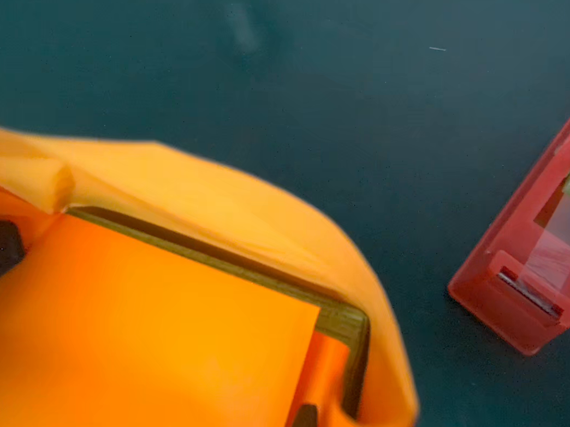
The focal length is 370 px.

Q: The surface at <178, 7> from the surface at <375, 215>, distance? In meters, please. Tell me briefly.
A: The distance is about 0.290 m.
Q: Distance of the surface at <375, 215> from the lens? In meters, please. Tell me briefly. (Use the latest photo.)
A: It's roughly 0.261 m from the lens.
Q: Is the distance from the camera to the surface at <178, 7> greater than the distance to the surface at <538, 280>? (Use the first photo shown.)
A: yes
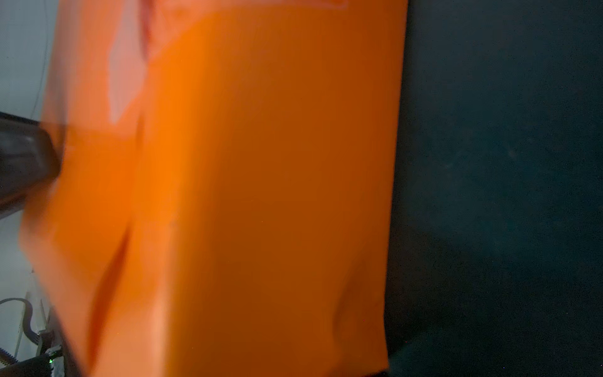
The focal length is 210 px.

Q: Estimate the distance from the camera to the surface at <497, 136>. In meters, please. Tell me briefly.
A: It's about 0.071 m away.
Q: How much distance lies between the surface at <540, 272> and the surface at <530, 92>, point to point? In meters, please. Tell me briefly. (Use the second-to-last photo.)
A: Straight line: 0.171 m.
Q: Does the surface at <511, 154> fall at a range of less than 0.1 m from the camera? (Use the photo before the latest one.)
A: no
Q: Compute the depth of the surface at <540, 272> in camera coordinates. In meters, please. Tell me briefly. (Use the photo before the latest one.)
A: I'd estimate 0.165 m.
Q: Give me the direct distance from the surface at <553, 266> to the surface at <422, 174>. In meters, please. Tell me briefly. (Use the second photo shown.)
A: Looks like 0.043 m.
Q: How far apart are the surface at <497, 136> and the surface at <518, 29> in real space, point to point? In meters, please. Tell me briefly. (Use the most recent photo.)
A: They're about 0.035 m apart.
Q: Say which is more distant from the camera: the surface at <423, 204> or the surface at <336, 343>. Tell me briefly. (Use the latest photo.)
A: The more distant is the surface at <423, 204>.
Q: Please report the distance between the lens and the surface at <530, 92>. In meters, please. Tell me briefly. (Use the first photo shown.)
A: Its depth is about 0.267 m.
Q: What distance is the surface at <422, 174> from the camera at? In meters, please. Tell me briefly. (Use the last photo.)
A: That's 0.081 m.
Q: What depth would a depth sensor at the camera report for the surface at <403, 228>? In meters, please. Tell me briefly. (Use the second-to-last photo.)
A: The surface at <403, 228> sits about 0.253 m away.
